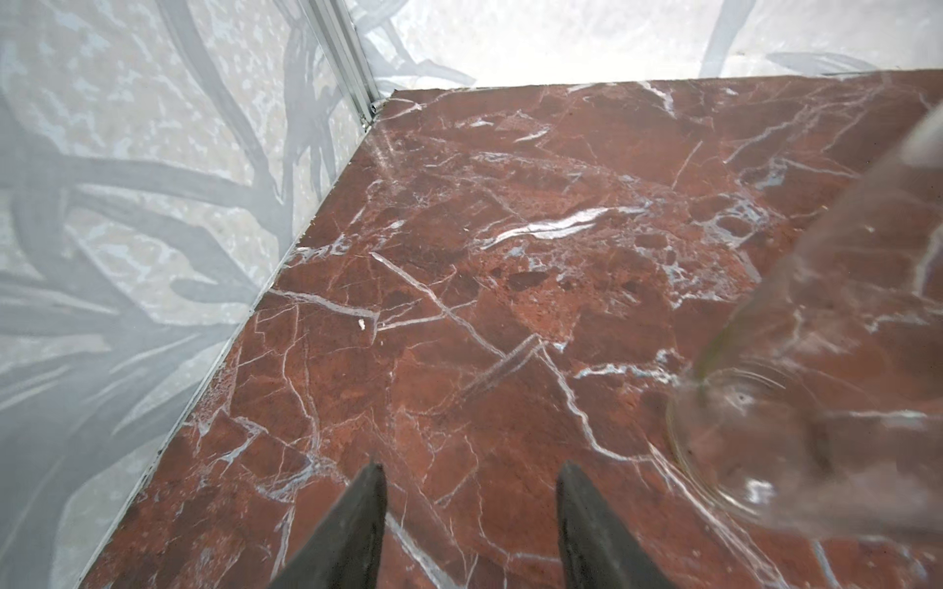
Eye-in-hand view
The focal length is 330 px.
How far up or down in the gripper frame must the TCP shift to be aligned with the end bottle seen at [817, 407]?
down by 3.3 cm

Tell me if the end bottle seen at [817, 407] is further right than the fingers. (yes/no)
yes

